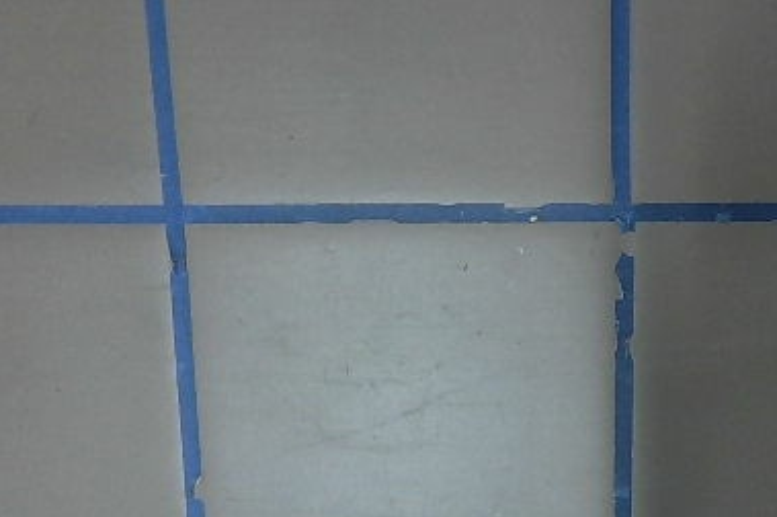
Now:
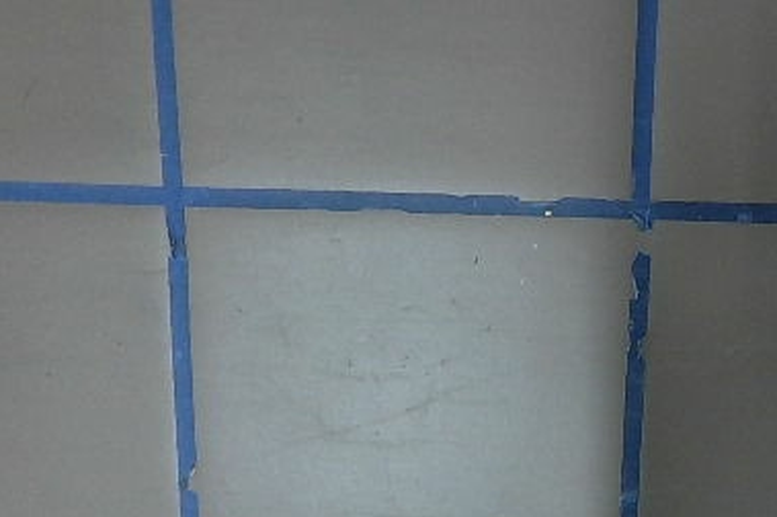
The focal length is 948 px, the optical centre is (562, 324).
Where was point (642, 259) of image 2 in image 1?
[626, 260]
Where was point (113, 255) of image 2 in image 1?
[118, 272]
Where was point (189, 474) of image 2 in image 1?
[195, 483]
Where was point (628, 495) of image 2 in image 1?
[621, 492]
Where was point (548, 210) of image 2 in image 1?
[533, 216]
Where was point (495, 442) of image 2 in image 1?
[489, 443]
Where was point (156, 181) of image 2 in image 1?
[157, 200]
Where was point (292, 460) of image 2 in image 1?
[293, 467]
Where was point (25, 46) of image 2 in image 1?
[31, 75]
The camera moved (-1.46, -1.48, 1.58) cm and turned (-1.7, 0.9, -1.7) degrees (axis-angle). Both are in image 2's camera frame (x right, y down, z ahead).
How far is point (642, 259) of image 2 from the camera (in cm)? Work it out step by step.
In image 1: (626, 260)
Lens distortion: small
Without the rotation = (626, 260) rotated by (1.7, -0.9, 1.7) degrees = (613, 233)
Parallax in x = 613 - 642 = -29 px
Pixels from centre = 613 - 562 = 51 px
Depth = (focal length * move right - pixels from centre * move ahead) / parallax = (948 * (-1.46) - 51 * 1.58) / (-29) = (-1384.08 - 80.58) / (-29) = -1464.66 / (-29) = 50.5 cm
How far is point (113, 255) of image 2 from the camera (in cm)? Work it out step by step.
In image 1: (118, 272)
Lens distortion: small
Without the rotation = (118, 272) rotated by (1.7, -0.9, 1.7) degrees = (101, 230)
Parallax in y = 230 - 255 = -25 px
Pixels from centre = 230 - 324 = -94 px
Depth = (focal length * move down - pixels from centre * move ahead) / parallax = (948 * (-1.48) - (-94) * 1.58) / (-25) = (-1403.04 - (-148.52)) / (-25) = -1254.52 / (-25) = 50.2 cm
